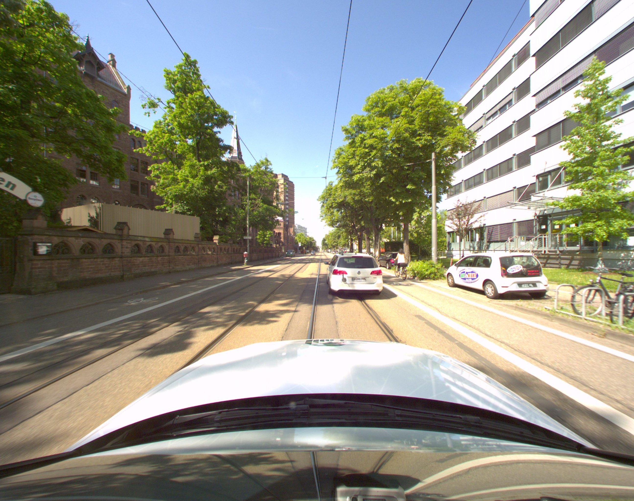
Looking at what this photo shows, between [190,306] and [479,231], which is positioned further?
[479,231]

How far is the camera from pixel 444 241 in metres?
39.9

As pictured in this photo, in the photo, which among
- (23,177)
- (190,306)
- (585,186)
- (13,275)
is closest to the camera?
(190,306)

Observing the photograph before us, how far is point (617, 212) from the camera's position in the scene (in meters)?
13.6

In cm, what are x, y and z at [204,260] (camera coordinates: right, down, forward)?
(-971, 91, 1975)

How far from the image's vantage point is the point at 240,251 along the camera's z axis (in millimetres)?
28953

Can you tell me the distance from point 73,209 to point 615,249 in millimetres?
34112

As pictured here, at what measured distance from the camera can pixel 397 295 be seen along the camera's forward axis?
26.2 ft

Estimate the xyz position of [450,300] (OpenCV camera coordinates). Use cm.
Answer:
(390, 153, 716)

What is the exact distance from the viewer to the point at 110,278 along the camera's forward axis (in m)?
10.9

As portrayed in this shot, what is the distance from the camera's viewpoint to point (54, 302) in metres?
7.17

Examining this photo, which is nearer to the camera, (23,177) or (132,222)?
(23,177)

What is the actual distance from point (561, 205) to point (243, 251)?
2836 centimetres

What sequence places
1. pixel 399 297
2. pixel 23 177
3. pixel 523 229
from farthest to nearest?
1. pixel 523 229
2. pixel 23 177
3. pixel 399 297

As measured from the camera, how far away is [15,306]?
6634 mm

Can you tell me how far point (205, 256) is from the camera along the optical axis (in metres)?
19.9

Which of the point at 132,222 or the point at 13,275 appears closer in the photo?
the point at 13,275

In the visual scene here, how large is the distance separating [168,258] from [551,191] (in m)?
26.6

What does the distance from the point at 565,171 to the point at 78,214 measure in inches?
1156

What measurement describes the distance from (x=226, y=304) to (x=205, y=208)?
2114 centimetres

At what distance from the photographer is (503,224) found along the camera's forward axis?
2394cm

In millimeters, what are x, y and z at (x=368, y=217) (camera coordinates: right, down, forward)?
(5373, -3601, 27169)

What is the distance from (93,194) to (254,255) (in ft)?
69.7
